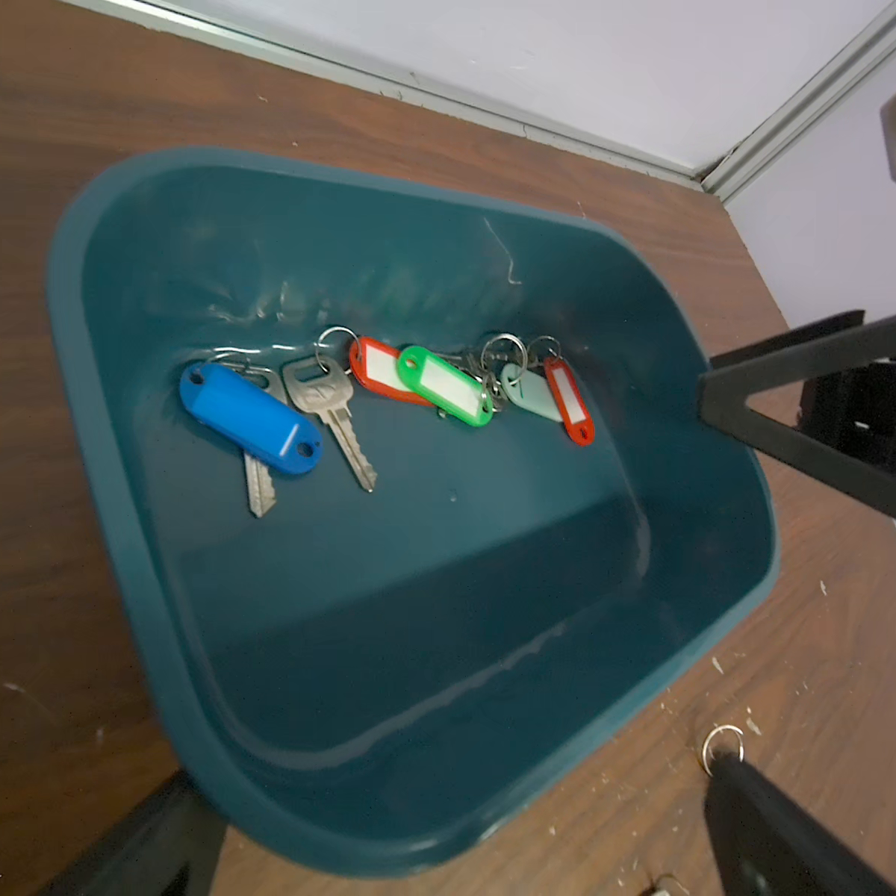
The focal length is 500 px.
[request] Would it be wrong to deny that the red-tagged key @ (558, 371) is to the left of the bare key @ (319, 393), from the camera's perspective?
[reply] no
[request] With x increasing toward the image's left edge, which of the bare key @ (319, 393) or the red-tagged key @ (558, 371) has the smaller x?
[reply] the red-tagged key
